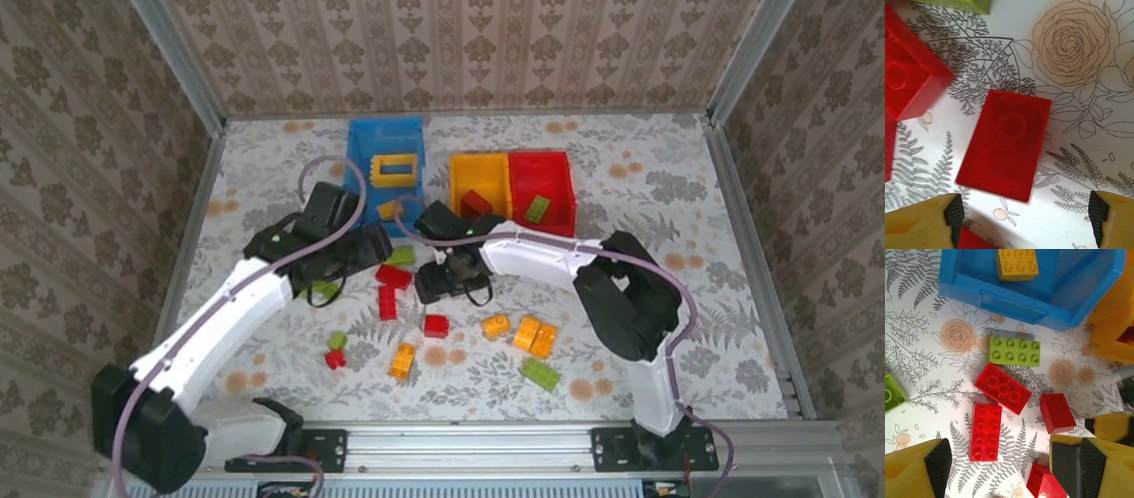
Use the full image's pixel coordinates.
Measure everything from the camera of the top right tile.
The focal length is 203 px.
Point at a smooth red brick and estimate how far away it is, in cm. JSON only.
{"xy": [1006, 142], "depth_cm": 9.0}
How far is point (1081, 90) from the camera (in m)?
0.100
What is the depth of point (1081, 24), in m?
0.094
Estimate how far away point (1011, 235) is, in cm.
12.5
